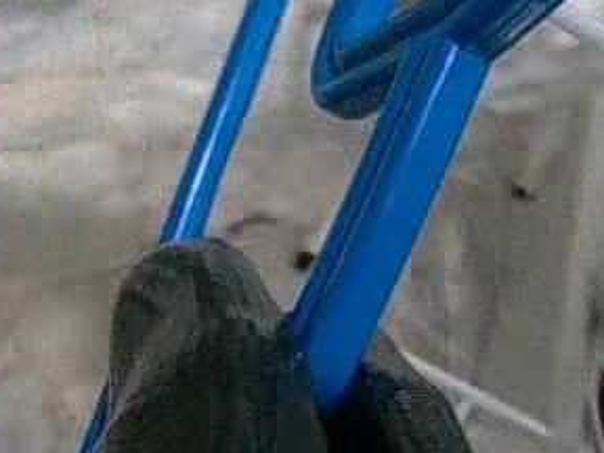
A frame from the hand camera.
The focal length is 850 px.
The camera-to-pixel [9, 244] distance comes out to 84 centimeters.
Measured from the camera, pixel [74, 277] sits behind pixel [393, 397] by 82 centimeters.
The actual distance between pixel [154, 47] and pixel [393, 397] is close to 89 centimeters.
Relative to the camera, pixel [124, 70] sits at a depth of 90 centimeters.
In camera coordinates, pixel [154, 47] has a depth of 92 centimeters.
